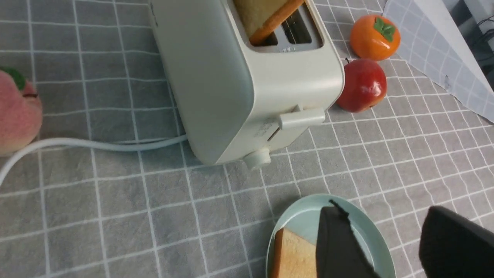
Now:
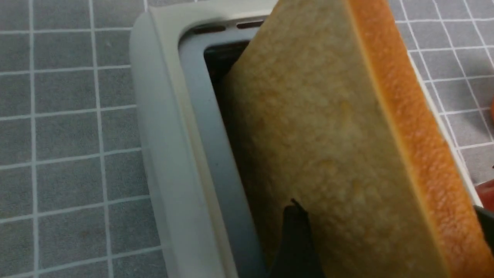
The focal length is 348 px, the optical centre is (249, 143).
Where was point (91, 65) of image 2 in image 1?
out of view
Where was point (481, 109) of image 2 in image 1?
[345, 41]
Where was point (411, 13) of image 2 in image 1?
out of view
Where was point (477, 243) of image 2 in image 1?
on the gripper
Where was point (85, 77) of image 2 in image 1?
out of view
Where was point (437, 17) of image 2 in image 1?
out of view
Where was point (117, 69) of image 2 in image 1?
out of view
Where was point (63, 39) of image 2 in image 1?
out of view
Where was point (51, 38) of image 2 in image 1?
out of view
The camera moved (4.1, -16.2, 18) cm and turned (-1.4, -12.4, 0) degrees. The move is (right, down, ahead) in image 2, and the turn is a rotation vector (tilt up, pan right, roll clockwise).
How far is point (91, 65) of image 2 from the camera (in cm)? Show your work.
Same point in image 1: out of view, so can't triangulate
Depth ≈ 28.5 cm
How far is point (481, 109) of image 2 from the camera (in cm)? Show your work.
Same point in image 1: (345, 41)
Lens distortion: small
With the camera's turn undone = (345, 41) rotated by (1.4, 12.4, 0) degrees = (434, 22)
Parallax in y = 22 − 109 = -87 px
Pixels from centre = 22 − 143 = -121 px
Depth = (focal length × move down − pixels from centre × move ahead) / parallax = (348 × (-16.2) − (-121) × 18) / (-87) = (-5637.6 − (-2178)) / (-87) = -3459.6 / (-87) = 39.8 cm
